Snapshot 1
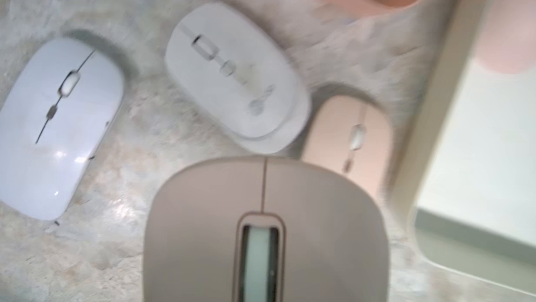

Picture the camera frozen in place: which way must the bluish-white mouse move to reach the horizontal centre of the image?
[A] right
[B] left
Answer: [A] right
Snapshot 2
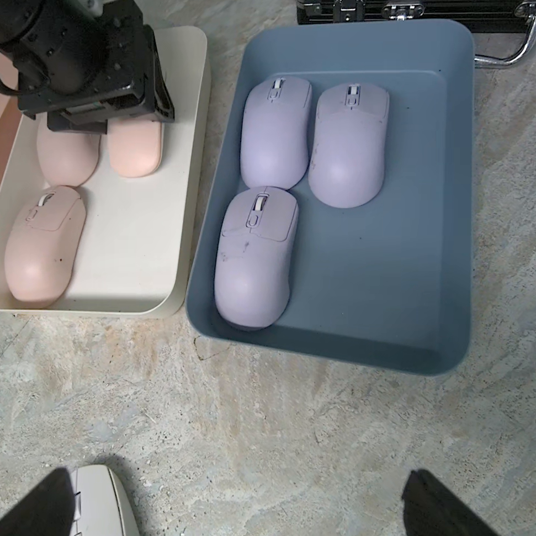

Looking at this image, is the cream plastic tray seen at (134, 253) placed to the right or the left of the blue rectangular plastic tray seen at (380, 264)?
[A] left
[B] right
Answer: [A] left
